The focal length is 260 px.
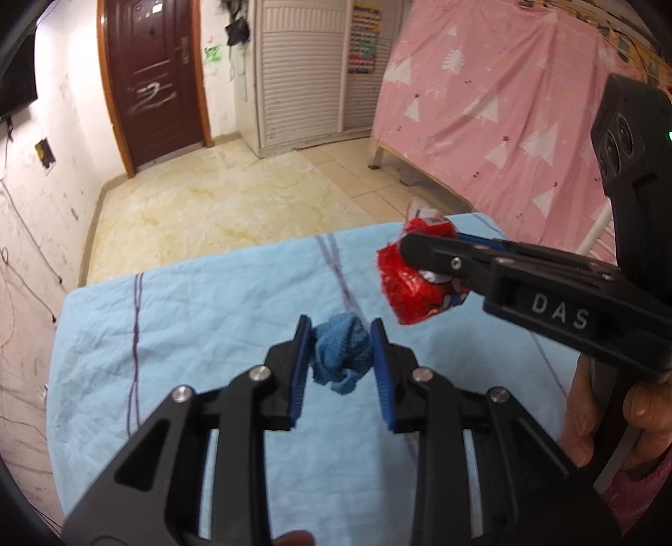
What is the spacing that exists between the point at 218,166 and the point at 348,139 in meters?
1.203

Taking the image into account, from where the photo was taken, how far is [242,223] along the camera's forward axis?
1.394m

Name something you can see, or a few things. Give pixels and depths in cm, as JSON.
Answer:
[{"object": "crumpled blue cloth wad", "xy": [341, 357], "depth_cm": 9.8}, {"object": "red snack wrapper", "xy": [410, 289], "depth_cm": 13.2}, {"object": "light blue tablecloth", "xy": [188, 327], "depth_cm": 18.9}, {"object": "pink patterned bed sheet", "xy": [503, 105], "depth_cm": 92.7}]

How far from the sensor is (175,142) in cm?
184.4

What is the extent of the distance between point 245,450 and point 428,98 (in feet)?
5.417

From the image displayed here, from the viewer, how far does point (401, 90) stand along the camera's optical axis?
1.328 metres

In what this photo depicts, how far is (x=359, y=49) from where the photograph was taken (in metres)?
1.610

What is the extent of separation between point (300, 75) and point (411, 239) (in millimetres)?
2023

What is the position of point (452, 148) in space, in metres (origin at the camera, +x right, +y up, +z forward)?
(0.632, 0.655, 1.255)

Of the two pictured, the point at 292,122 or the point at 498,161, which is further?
the point at 292,122

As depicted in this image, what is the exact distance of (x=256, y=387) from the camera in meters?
0.070

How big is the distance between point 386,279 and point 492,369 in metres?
0.143

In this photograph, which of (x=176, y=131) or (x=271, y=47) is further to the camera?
(x=176, y=131)

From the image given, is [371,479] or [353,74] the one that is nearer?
[371,479]

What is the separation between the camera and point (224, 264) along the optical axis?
234mm

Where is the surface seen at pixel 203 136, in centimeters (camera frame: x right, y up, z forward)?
(-128.9, 121.2, 197.5)

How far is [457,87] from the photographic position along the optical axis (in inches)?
41.95

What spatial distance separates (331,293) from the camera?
0.226 meters
